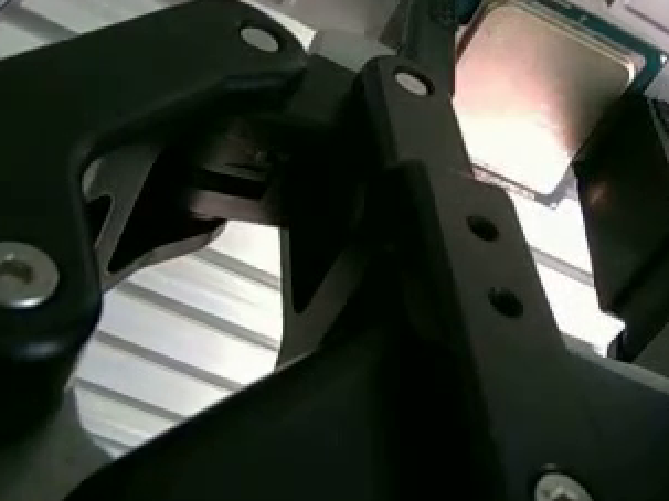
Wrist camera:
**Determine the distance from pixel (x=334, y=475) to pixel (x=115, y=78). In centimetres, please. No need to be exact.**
5

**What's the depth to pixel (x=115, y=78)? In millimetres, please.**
93

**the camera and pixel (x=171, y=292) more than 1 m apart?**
no

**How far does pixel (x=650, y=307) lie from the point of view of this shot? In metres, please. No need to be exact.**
0.12

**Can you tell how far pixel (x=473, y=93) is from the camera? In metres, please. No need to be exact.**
0.15

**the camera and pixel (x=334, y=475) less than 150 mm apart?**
yes

